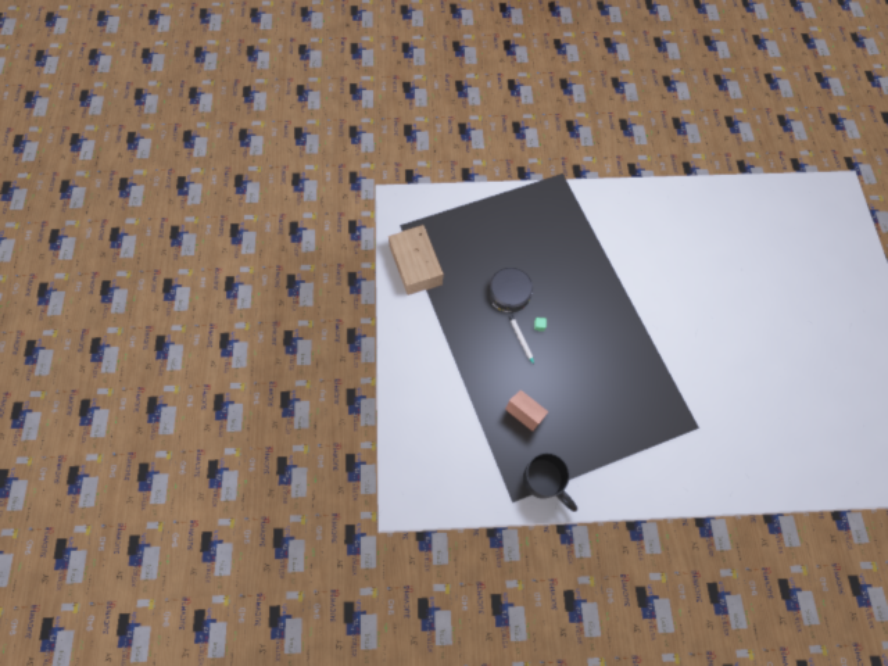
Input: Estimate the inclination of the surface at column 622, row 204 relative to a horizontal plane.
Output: 0 deg
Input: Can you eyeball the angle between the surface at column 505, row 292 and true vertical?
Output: 90 deg
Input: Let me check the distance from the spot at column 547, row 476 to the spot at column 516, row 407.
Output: 136 mm
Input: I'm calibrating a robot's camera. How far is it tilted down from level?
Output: 69 deg
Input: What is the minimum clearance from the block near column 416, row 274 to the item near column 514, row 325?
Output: 147 mm
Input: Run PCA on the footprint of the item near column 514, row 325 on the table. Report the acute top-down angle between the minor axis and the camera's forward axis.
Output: 68 deg
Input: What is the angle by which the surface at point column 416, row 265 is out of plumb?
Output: 90 deg
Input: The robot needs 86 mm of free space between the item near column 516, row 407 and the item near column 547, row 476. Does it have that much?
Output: No
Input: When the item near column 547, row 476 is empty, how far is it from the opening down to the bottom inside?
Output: 55 mm
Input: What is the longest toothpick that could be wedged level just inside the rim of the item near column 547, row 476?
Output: 69 mm
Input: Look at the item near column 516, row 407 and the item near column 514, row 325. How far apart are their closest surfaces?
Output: 56 mm
